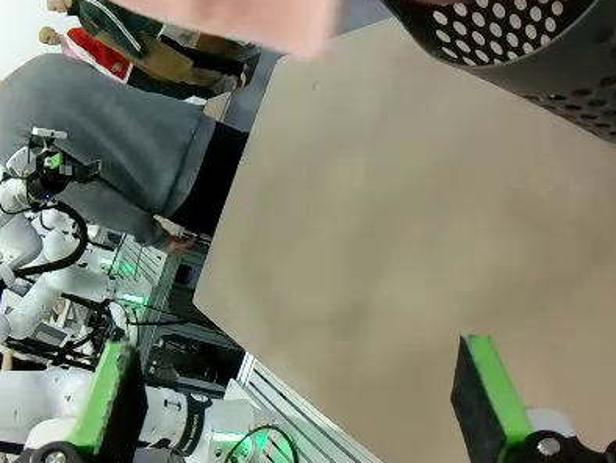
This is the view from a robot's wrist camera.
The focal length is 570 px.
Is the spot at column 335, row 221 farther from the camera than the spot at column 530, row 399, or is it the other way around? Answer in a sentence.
In this photo, of the spot at column 335, row 221 and the spot at column 530, row 399, the more distant one is the spot at column 335, row 221.
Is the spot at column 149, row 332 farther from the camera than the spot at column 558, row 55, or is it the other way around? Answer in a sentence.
In this photo, of the spot at column 149, row 332 and the spot at column 558, row 55, the more distant one is the spot at column 149, row 332.
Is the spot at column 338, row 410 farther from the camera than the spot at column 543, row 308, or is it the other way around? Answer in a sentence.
In this photo, of the spot at column 338, row 410 and the spot at column 543, row 308, the more distant one is the spot at column 338, row 410.
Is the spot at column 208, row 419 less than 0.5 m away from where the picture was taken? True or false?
False
